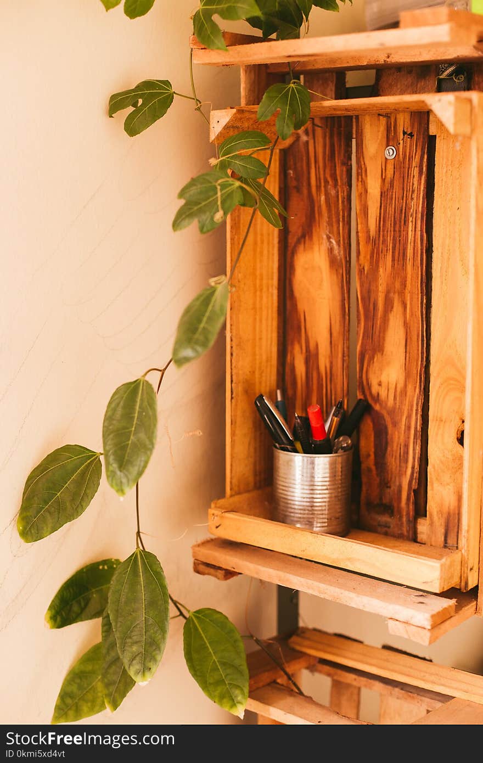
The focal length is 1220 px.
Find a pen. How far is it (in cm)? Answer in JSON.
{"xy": [275, 424], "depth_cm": 142.4}
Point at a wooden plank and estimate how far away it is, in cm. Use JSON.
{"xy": [449, 341], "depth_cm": 134.7}
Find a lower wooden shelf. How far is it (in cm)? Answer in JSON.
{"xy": [341, 588], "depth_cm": 129.8}
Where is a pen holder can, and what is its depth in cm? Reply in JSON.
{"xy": [313, 491], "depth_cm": 138.7}
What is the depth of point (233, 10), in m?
1.208
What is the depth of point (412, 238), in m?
1.371
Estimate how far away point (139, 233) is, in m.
1.371
